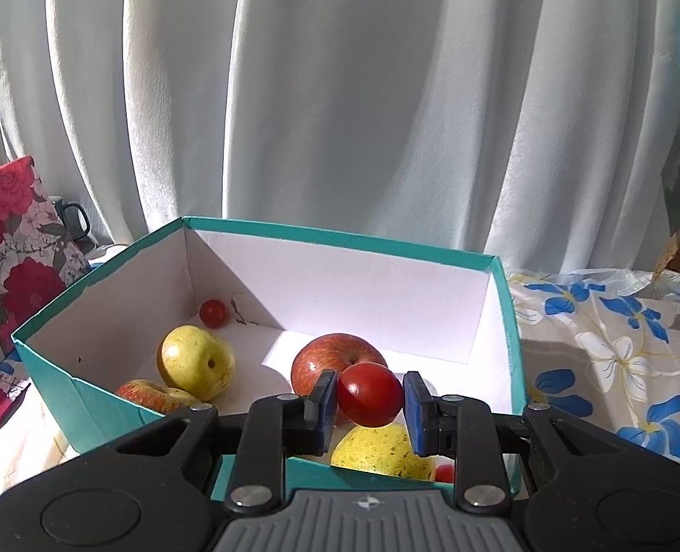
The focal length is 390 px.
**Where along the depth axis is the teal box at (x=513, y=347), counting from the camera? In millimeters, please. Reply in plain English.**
Seen from the camera, the teal box at (x=513, y=347) lies at a depth of 196 mm.

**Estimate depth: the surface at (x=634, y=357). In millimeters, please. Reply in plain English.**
The surface at (x=634, y=357) is at a depth of 331 mm.

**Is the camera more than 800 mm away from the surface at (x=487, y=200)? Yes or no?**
No.

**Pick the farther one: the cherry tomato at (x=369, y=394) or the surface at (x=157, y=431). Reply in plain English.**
Comparing how far the cherry tomato at (x=369, y=394) and the surface at (x=157, y=431) are from the camera, the farther is the cherry tomato at (x=369, y=394).

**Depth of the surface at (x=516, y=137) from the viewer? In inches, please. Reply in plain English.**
The depth of the surface at (x=516, y=137) is 16.6 in.

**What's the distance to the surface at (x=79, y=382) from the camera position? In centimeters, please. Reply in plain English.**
The camera sees the surface at (x=79, y=382) at a depth of 16.1 cm.

